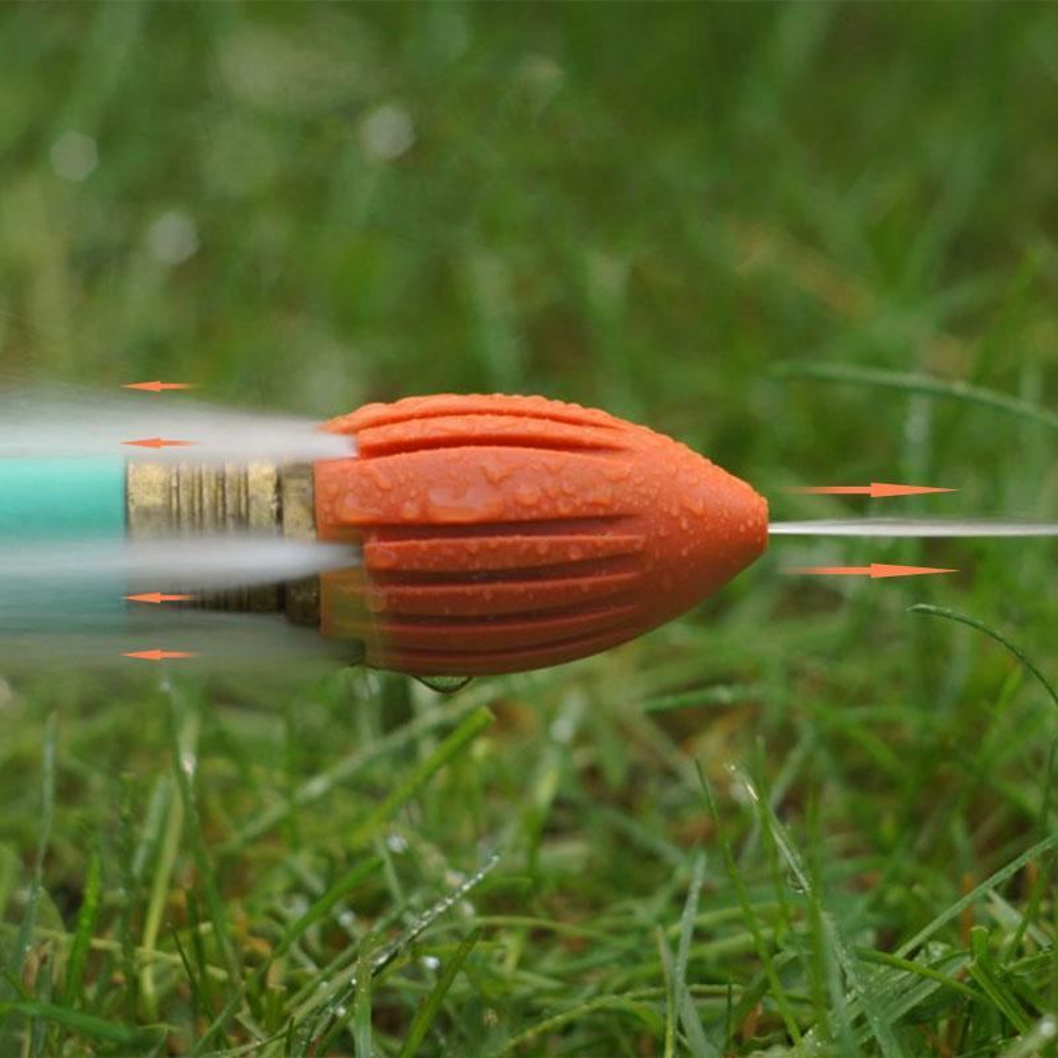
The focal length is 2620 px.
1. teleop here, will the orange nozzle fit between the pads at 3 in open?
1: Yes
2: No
1
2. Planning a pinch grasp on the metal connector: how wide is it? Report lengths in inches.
0.7 in
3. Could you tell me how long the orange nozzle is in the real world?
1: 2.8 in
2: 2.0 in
2
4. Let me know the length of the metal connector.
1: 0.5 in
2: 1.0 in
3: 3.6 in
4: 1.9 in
2
